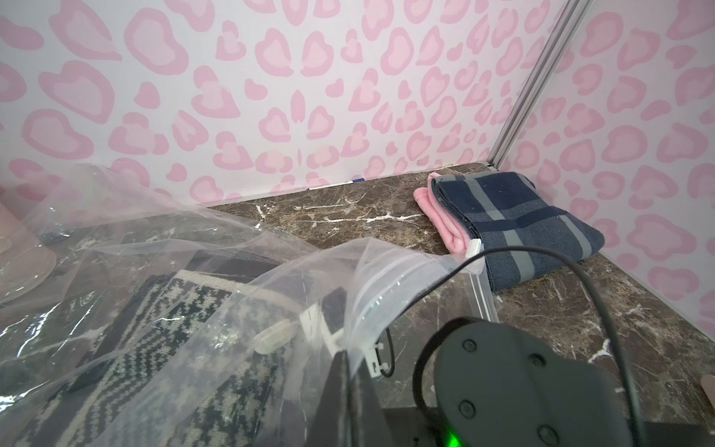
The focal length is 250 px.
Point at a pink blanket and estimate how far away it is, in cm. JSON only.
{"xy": [455, 238], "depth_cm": 45.6}
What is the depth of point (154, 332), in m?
0.285
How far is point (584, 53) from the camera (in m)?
0.550
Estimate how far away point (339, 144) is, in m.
0.550
